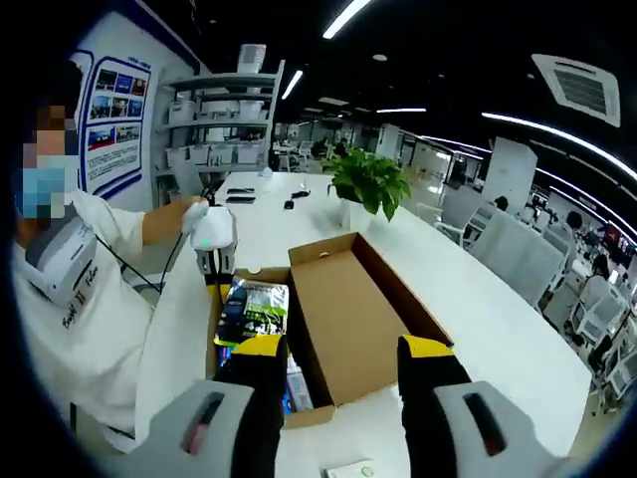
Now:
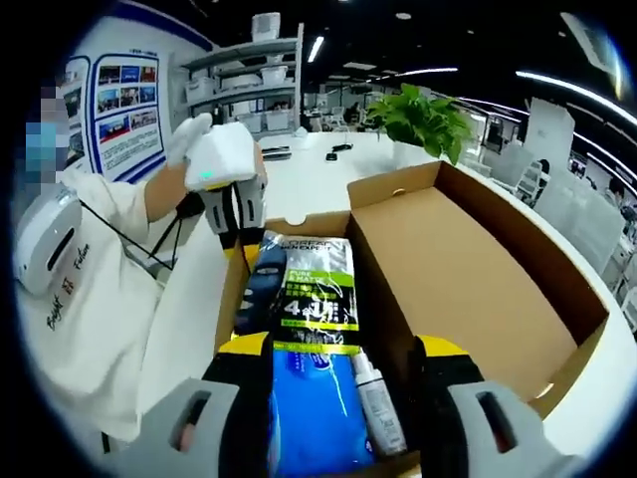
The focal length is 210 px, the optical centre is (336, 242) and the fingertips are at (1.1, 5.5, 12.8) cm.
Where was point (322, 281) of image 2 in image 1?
[267, 311]
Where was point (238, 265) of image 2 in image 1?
[216, 297]
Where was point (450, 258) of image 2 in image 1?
[345, 303]
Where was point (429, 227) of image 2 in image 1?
[337, 282]
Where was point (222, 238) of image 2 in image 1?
[206, 277]
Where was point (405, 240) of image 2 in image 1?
[320, 290]
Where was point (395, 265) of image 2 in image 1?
[313, 306]
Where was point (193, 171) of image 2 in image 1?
[197, 238]
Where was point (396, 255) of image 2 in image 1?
[312, 299]
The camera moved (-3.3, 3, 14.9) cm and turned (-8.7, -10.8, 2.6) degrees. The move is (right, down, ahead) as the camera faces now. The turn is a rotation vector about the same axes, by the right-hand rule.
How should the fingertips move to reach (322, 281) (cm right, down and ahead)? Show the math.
In image 1: (267, 311)
Lens distortion: small
Without the rotation = (267, 311) rotated by (8.7, 10.8, -2.6) degrees = (313, 277)
Shift in x = 313 - 322 = -9 px, too small to triangulate
Depth by eye ≈ 22.6 cm
Right of the camera = (x - centre x) * depth / focal length = (322 - 336) * 22.6 / 210 = -1.5 cm
Down from the camera = (y - centre y) * depth / focal length = (281 - 242) * 22.6 / 210 = 4.2 cm
From the fingertips = (right, down, depth) - fingertips = (-1.5, 4.2, 22.6) - (1.1, 5.5, 12.8) = (-2.6, -1.3, 9.8) cm
If I closed now, would that point be between the fingertips? no
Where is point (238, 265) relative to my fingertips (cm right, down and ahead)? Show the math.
In image 1: (216, 297)
Lens distortion: too large to triangulate
Depth by eye ≈ 22.4 cm
Right of the camera ≈ -11.4 cm
Down from the camera ≈ 2.6 cm
From the fingertips = (right, down, depth) - fingertips = (-11.4, 2.6, 22.4) - (1.1, 5.5, 12.8) = (-12.5, -2.9, 9.6) cm
If I closed now, would that point be between the fingertips? no
